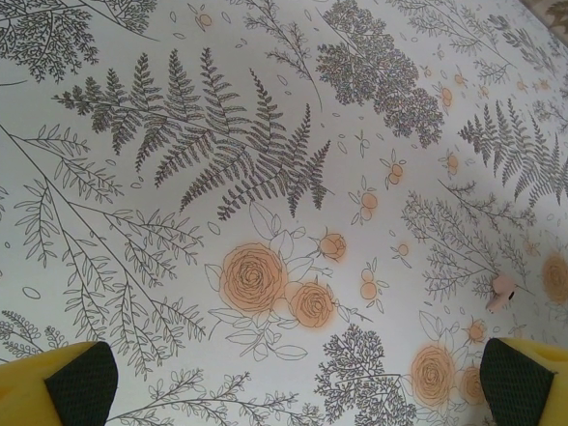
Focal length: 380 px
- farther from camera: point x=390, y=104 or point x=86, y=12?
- point x=390, y=104
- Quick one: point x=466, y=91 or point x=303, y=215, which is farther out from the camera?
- point x=466, y=91
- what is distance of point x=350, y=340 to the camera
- about 23.4 centimetres
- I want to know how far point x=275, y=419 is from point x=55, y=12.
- about 24.7 centimetres
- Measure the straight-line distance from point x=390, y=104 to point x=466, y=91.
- about 9.3 centimetres
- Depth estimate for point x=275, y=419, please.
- about 20.5 centimetres
